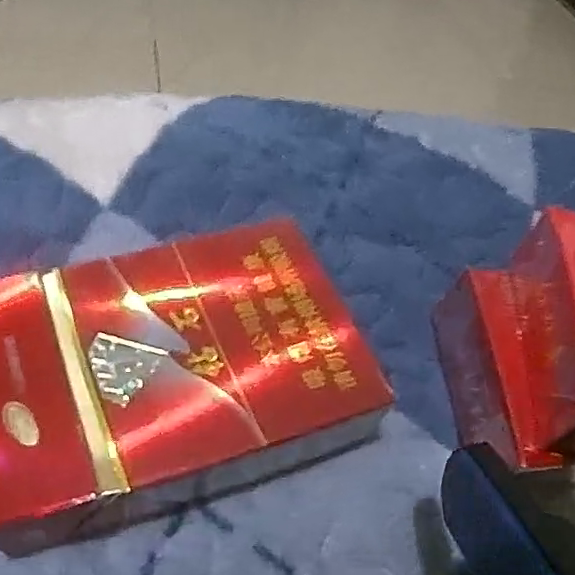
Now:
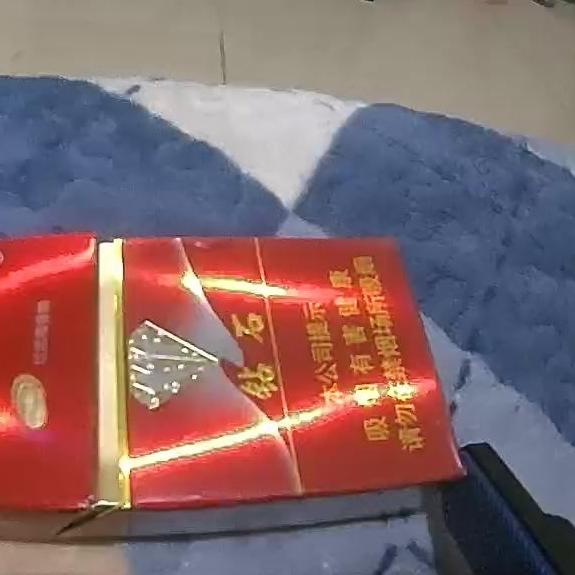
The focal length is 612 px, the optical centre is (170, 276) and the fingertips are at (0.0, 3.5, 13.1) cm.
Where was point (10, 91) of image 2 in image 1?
out of view
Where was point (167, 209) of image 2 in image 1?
out of view
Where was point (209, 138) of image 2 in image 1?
[38, 149]
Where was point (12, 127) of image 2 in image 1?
out of view
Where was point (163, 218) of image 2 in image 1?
out of view
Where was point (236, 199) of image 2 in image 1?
[59, 199]
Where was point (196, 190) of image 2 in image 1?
[22, 196]
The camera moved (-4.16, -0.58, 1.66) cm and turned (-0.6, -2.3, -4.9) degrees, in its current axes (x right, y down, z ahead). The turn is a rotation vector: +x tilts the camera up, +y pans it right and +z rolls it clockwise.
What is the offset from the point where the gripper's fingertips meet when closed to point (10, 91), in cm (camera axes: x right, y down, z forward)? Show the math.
Match in image 1: out of view, so can't triangulate
Depth ~ 18.0 cm
Right of the camera ~ -5.0 cm
Down from the camera ~ -5.8 cm
From the fingertips = (right, down, depth) - fingertips = (-5.0, -5.8, 18.0) - (0.0, 3.5, 13.1) = (-5.0, -9.3, 4.9) cm
If I closed now, would that point be between the fingertips? no
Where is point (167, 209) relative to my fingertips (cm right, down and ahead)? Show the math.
Match in image 1: out of view, so can't triangulate
Depth ~ 15.7 cm
Right of the camera = (x - centre x) * depth / focal length = (167 - 170) * 15.7 / 612 = -0.1 cm
Down from the camera = (y - centre y) * depth / focal length = (209 - 276) * 15.7 / 612 = -1.7 cm
From the fingertips = (right, down, depth) - fingertips = (-0.1, -1.7, 15.7) - (0.0, 3.5, 13.1) = (-0.1, -5.2, 2.6) cm
If I closed now, would that point be between the fingertips? no
